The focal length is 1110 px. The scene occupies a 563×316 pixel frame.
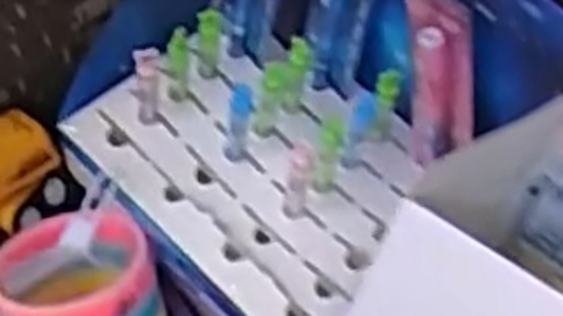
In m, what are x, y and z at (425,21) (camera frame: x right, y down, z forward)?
(0.073, -0.069, 0.565)

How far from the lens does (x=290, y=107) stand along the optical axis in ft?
2.200

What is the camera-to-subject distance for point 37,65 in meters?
0.685

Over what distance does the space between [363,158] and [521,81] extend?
0.136 meters

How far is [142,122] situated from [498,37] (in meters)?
0.224

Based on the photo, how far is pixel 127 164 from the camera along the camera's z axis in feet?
2.081

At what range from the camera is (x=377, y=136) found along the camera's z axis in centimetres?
65.6

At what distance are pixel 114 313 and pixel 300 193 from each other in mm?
127

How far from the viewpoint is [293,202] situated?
0.635m

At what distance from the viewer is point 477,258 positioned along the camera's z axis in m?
0.442

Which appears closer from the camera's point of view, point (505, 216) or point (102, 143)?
point (505, 216)

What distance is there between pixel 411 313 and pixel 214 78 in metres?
0.240

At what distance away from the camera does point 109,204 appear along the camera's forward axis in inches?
24.80

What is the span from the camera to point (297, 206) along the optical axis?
0.635 meters

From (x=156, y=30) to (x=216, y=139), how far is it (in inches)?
3.03

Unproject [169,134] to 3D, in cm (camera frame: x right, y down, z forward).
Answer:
(-6.6, -1.4, 65.3)

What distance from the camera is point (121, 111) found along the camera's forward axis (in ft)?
2.145

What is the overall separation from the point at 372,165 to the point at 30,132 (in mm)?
204

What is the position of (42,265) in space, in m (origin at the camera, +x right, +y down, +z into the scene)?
(-0.129, 0.058, 0.605)
